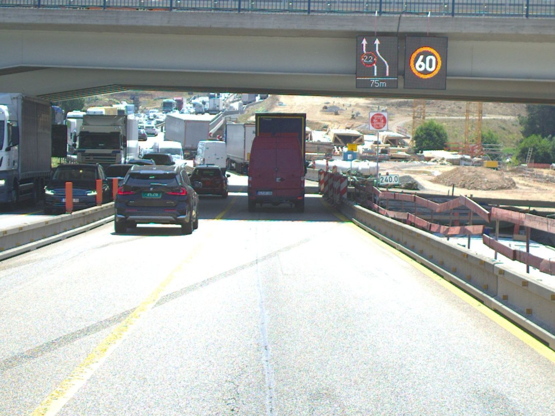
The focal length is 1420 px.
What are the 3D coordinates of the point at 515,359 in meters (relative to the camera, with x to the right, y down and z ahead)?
(1.98, 1.25, 11.83)

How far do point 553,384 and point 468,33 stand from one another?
35.4 meters

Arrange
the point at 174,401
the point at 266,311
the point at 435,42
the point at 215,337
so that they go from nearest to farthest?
the point at 174,401 < the point at 215,337 < the point at 266,311 < the point at 435,42

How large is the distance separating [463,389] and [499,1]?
125 ft

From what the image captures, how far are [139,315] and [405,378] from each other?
198 inches

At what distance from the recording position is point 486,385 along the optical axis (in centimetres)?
1041

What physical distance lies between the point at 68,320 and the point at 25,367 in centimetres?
341

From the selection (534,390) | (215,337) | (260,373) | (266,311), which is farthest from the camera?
(266,311)

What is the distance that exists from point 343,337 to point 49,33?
124 feet

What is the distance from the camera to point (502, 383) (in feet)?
34.1

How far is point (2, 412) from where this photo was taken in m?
9.04

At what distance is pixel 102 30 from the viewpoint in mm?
48550

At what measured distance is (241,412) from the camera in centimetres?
914

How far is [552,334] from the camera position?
1273 cm

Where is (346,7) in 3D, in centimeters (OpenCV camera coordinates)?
(235, -683, 4849)

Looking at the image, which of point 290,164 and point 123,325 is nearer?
point 123,325

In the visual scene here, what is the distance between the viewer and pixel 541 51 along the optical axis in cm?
4543

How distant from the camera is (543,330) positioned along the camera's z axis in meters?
13.2

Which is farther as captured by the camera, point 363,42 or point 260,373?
point 363,42

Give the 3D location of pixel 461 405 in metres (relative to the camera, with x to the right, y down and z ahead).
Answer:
(1.21, 1.30, 9.36)

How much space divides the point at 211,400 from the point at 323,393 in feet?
2.65

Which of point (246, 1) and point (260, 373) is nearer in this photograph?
point (260, 373)

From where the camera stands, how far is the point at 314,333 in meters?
13.4
